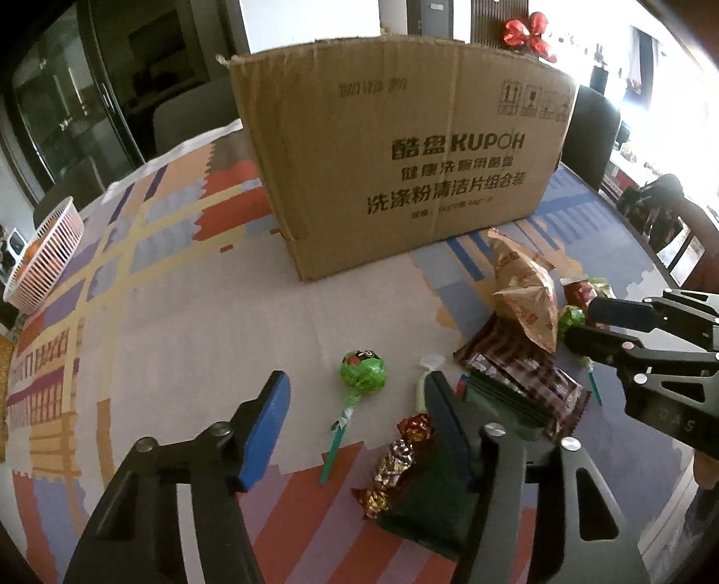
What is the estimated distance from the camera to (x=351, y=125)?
10.8 centimetres

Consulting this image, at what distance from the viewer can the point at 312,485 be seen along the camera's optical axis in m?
0.126

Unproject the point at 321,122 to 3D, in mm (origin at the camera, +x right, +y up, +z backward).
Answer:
(-16, 81, -102)

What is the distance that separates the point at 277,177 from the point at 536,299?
156mm

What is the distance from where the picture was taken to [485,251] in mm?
203

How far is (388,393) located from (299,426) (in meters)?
0.054

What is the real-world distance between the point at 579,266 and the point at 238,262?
303mm

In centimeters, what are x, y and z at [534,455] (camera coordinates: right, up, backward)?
(5.3, -4.4, -6.1)

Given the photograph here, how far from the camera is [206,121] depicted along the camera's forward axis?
491 millimetres

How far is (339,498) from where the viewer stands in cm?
12.1

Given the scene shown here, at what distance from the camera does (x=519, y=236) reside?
21.0cm

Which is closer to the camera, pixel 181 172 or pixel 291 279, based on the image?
pixel 291 279

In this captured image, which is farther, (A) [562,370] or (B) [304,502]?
(A) [562,370]

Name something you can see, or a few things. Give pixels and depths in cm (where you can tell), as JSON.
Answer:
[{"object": "small pale candy", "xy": [422, 386]}, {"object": "foil-wrapped candy", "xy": [404, 453], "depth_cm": 11.8}]

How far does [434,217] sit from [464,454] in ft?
0.507

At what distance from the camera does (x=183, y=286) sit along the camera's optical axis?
0.209 m

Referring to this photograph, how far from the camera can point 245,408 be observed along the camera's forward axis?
0.084 m

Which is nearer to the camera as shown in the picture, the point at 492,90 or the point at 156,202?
the point at 492,90
